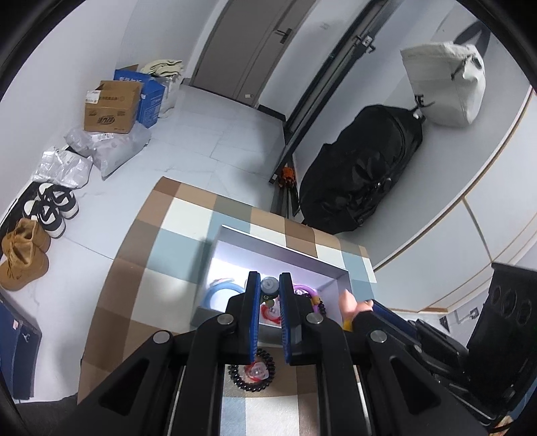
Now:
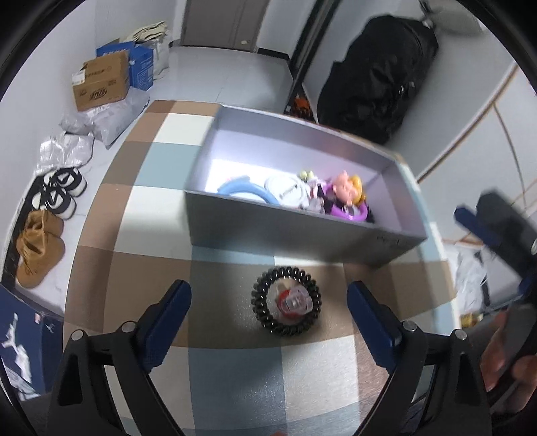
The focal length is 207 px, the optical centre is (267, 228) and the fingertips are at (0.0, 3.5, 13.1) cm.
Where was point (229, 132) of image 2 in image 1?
[226, 243]
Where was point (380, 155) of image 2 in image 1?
[337, 268]
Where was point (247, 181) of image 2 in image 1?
[232, 283]
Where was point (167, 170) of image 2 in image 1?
[172, 258]
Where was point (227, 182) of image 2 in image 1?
[218, 282]
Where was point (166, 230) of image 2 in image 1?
[170, 310]
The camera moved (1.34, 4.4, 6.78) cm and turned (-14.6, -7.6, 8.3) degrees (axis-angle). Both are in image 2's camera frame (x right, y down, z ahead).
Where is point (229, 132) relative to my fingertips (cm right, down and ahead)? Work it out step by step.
Same point in image 1: (226, 243)
Lens distortion: too large to triangulate
Estimated depth ~ 16.1 cm
Right of the camera ~ -3.2 cm
Down from the camera ~ -8.2 cm
Offset = (right, down, depth) - fingertips = (-3.2, -8.2, 16.1) - (0.0, 3.5, 13.1) = (-3.2, -11.7, 3.0) cm
Between the fingers? no
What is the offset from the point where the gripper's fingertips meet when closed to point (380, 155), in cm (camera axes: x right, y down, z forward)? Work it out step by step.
Same point in image 1: (337, 268)
Lens distortion: too large to triangulate
Estimated depth ~ 17.2 cm
Right of the camera ~ 11.0 cm
Down from the camera ~ -7.1 cm
Offset = (right, down, depth) - fingertips = (11.0, -7.1, 17.2) - (0.0, 3.5, 13.1) = (11.0, -10.6, 4.1) cm
Between the fingers? no
